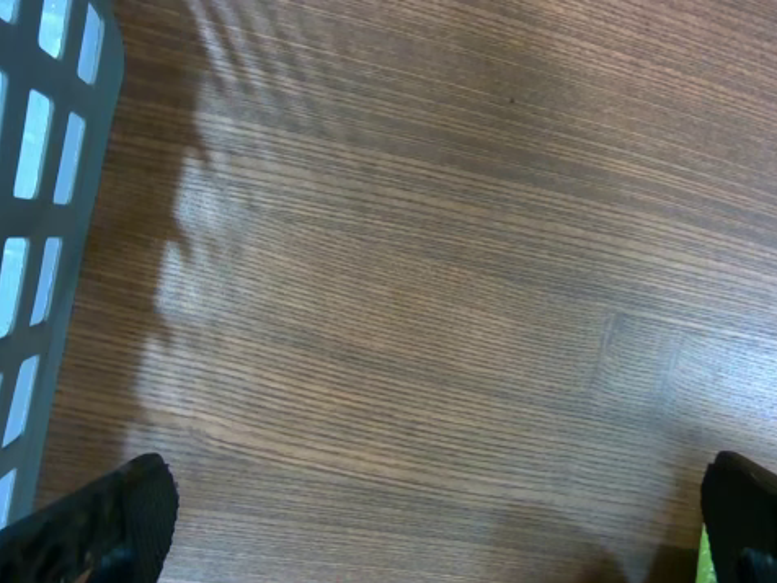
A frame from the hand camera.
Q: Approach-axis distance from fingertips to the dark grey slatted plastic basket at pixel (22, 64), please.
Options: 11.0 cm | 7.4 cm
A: 7.4 cm
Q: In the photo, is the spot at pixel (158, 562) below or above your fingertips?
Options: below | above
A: below
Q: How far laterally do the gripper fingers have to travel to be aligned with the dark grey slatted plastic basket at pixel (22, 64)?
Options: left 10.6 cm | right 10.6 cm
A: left 10.6 cm
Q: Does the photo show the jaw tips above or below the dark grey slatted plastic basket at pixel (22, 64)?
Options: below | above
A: below
